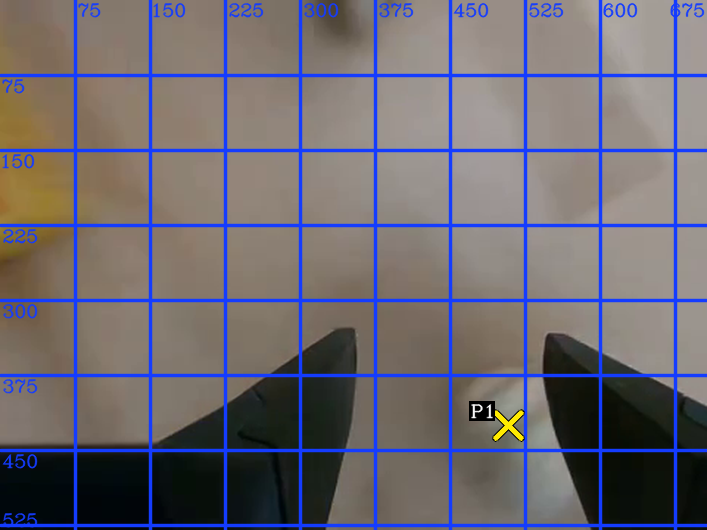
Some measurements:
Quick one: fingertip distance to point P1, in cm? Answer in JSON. {"result_cm": 9.1}
